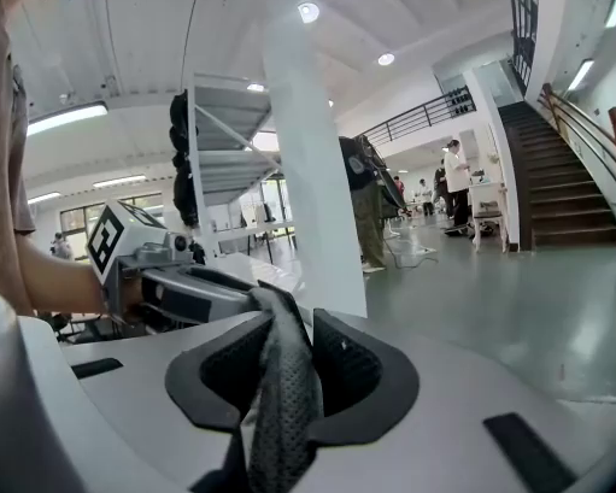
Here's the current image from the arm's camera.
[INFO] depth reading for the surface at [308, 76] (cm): 69.3
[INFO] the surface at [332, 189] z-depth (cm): 81.3
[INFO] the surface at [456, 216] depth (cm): 266.4
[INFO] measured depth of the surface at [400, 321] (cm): 106.4
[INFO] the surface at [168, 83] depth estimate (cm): 120.2
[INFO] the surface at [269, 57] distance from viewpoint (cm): 69.5
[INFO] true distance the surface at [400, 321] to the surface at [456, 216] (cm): 271.2
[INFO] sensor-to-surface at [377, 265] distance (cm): 196.5
